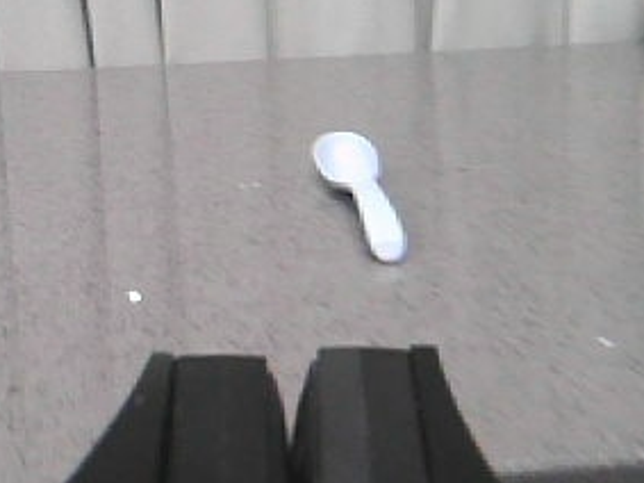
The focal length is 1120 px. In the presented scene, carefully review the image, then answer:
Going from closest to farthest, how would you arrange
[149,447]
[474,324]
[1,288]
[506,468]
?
[149,447] < [506,468] < [474,324] < [1,288]

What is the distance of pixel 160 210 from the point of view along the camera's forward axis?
2.028 feet

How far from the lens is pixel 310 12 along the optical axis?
3.228 feet

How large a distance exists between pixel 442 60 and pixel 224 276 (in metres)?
0.477

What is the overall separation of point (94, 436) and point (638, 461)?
0.186 m

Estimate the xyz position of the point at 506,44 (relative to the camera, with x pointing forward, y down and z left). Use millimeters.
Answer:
(995, -175, -164)

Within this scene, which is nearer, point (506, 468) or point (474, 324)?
point (506, 468)

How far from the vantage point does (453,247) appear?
559 mm

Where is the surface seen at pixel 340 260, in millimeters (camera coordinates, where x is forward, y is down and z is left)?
(547, 9, -9)

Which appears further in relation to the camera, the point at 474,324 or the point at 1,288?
the point at 1,288

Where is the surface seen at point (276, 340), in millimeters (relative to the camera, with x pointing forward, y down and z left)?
(469, 41, 19)

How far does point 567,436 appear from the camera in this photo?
1.309 feet

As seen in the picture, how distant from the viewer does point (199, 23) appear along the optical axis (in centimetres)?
95.8

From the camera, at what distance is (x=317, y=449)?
9.9 cm

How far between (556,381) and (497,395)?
2.5cm

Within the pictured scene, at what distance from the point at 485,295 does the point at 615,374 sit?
8.4 cm

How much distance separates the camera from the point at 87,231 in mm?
594

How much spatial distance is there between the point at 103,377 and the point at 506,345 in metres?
0.161

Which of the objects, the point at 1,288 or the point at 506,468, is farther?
the point at 1,288

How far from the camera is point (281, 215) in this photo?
1.996ft

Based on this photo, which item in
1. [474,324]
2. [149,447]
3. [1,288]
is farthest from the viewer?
[1,288]

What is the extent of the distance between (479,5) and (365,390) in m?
0.908

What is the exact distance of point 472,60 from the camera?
94.8cm
